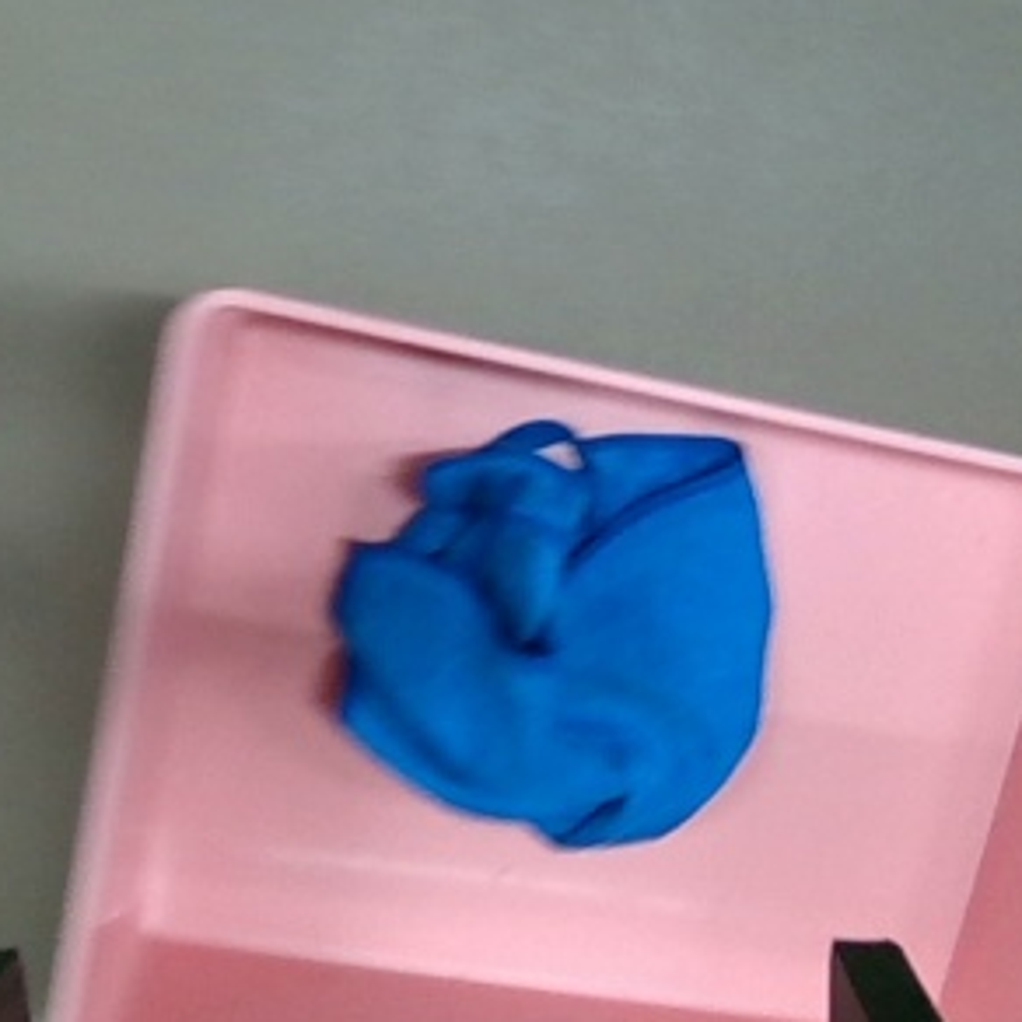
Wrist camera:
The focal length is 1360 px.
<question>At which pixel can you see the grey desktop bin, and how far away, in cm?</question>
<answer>Not in frame</answer>
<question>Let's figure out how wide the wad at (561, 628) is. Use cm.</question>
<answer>~15 centimetres</answer>
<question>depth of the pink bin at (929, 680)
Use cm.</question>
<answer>~49 centimetres</answer>
